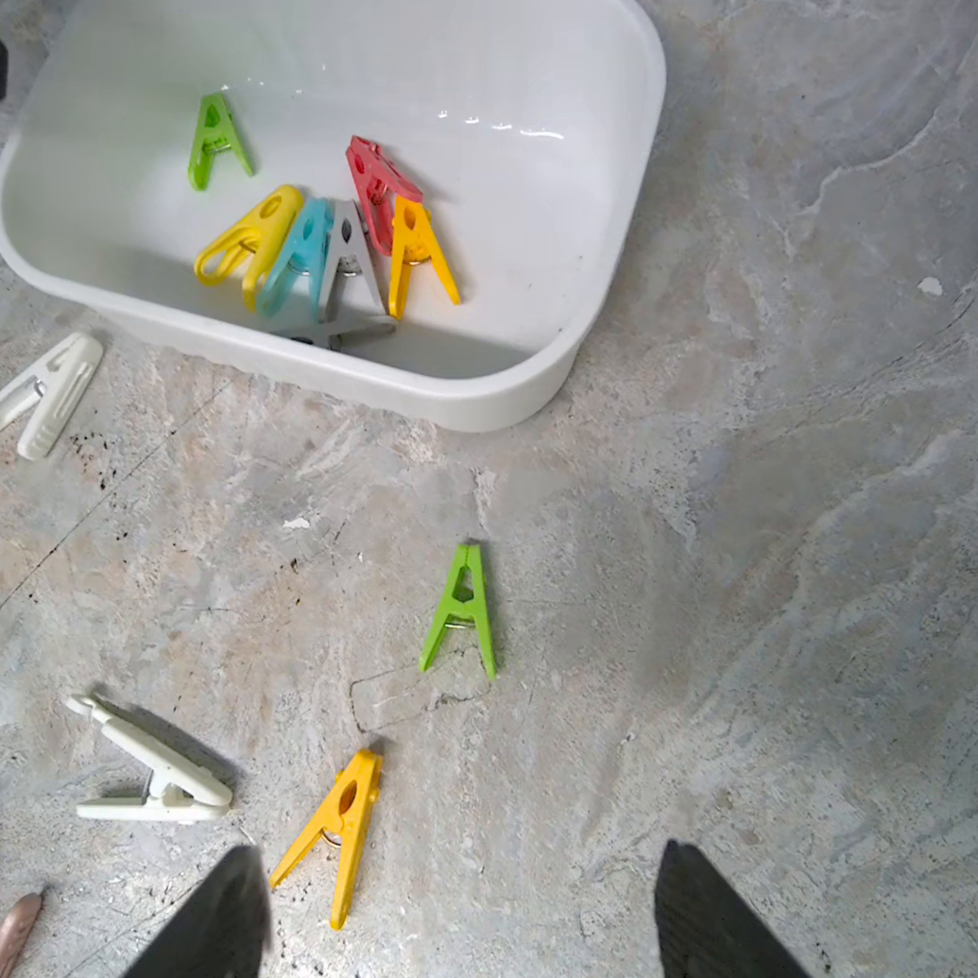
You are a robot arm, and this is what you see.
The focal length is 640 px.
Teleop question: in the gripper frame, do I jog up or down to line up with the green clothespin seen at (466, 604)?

Down

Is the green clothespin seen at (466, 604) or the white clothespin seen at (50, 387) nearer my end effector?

The green clothespin

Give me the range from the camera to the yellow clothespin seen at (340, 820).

9.1 inches

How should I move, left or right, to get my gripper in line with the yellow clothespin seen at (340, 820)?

Left

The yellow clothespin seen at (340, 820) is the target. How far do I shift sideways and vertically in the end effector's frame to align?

1.6 inches to the left, then 4.1 inches down

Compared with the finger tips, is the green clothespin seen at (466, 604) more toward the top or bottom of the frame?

Top

